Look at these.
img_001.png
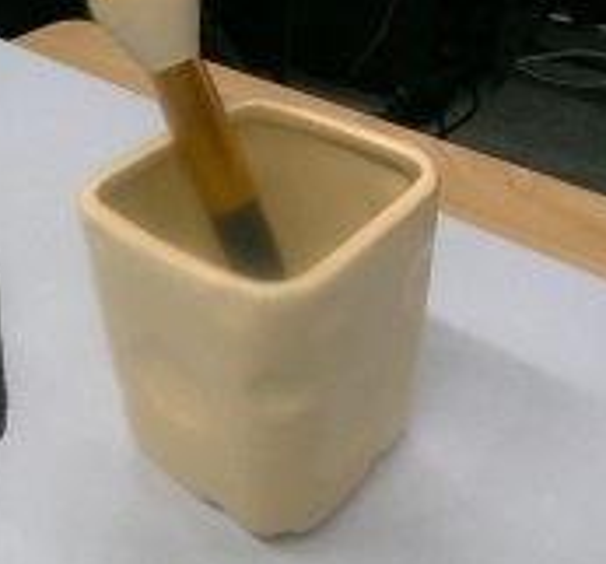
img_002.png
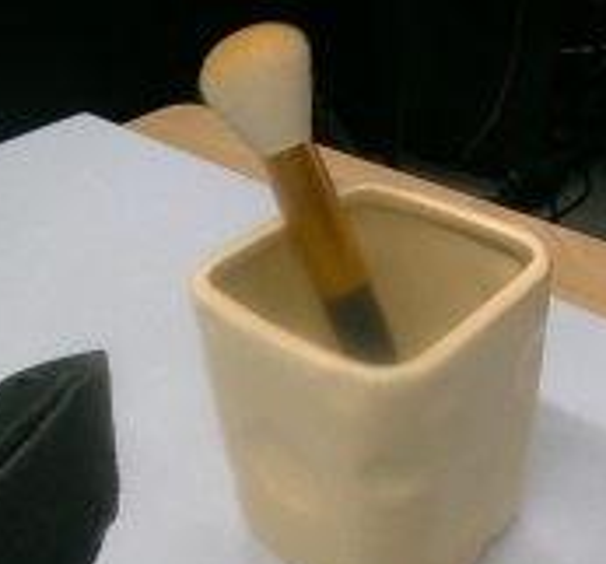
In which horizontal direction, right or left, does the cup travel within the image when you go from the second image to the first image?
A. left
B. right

A

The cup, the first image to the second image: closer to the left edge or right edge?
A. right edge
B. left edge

A

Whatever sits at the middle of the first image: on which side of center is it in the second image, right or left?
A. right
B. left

A

